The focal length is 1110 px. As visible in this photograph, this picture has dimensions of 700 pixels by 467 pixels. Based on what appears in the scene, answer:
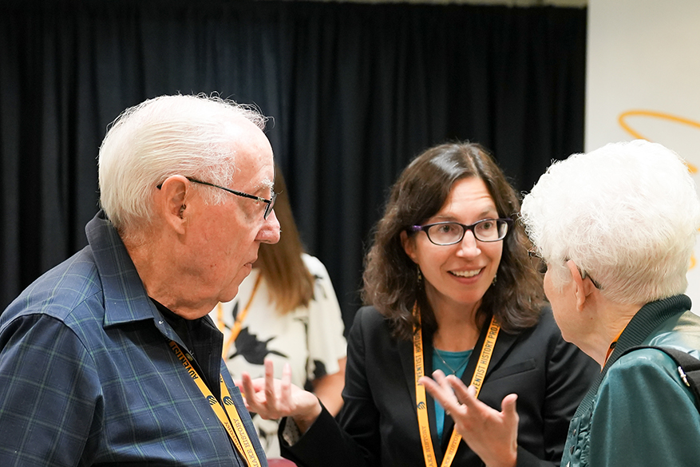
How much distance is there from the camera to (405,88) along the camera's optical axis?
5.20 m

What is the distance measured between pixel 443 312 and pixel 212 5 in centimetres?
311

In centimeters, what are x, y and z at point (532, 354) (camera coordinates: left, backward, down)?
(-35, -213, 23)

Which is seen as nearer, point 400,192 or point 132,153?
point 132,153

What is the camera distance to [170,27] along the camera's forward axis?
5.03 m

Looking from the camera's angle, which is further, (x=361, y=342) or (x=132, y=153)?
(x=361, y=342)

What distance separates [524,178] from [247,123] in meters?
3.74

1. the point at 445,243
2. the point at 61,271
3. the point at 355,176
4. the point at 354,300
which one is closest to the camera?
the point at 61,271

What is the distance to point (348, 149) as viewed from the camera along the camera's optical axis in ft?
16.7

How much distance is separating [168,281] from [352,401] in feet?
2.75

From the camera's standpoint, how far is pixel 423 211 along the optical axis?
7.32 ft

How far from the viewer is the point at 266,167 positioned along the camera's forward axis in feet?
5.28

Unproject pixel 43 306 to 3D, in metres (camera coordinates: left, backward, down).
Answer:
(0.38, -1.39, 0.09)

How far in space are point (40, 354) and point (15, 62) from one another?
3.84 meters

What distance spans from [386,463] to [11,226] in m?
3.11

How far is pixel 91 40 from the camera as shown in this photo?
4976mm

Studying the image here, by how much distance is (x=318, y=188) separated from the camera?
16.8 feet

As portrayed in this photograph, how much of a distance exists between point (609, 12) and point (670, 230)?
296 cm

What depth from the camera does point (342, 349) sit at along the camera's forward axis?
3.96 m

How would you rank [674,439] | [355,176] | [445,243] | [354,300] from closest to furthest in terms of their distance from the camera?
[674,439] → [445,243] → [354,300] → [355,176]

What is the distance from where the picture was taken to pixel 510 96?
521cm

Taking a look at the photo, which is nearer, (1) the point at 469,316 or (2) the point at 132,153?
(2) the point at 132,153

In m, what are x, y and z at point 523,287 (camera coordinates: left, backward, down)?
(-0.35, -2.22, 0.11)
